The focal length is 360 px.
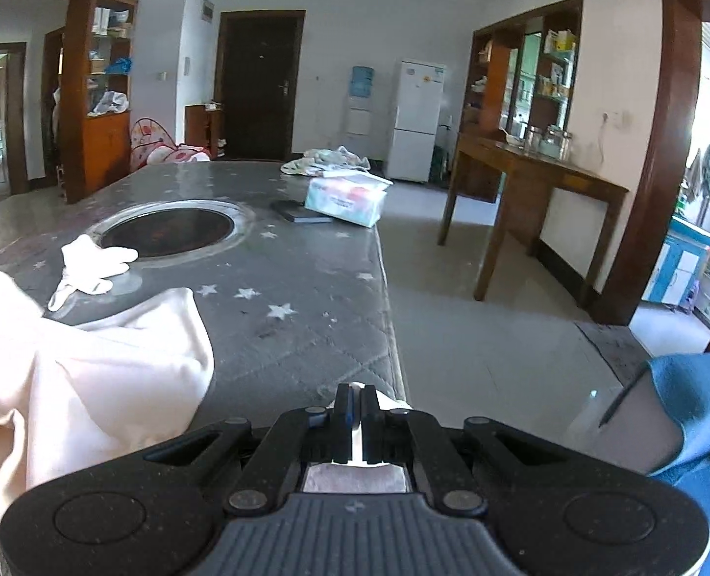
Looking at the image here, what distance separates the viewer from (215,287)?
0.39m

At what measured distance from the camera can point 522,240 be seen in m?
2.65

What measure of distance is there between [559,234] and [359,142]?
2.74 meters

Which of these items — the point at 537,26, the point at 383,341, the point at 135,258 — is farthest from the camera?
the point at 537,26

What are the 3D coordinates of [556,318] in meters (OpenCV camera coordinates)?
(1.098, 0.157, 1.760)

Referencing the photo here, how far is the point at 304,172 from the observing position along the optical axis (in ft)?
2.98

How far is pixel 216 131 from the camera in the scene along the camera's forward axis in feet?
12.20

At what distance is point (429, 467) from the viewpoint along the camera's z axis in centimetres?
6.4

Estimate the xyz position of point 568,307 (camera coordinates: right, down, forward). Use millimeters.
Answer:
(1260, 100, 1883)

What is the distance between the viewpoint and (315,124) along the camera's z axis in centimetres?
409.5

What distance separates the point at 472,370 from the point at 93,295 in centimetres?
129.5

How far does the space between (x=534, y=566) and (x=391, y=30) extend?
15.362 ft

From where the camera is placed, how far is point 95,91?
8.154 feet

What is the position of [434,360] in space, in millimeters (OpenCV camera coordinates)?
(310, 281, 1379)

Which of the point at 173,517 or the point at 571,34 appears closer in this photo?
the point at 173,517

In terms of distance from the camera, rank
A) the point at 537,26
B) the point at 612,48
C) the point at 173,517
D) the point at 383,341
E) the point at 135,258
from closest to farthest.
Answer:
the point at 173,517 → the point at 383,341 → the point at 135,258 → the point at 612,48 → the point at 537,26

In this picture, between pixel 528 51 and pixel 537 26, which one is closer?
pixel 537 26

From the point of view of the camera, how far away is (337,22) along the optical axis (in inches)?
136.58

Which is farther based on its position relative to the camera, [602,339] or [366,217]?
[602,339]

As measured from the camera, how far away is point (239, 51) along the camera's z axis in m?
3.63

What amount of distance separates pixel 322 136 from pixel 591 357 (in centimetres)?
378.7

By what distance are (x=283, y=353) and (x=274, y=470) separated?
253 millimetres

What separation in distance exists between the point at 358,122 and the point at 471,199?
1.62 m
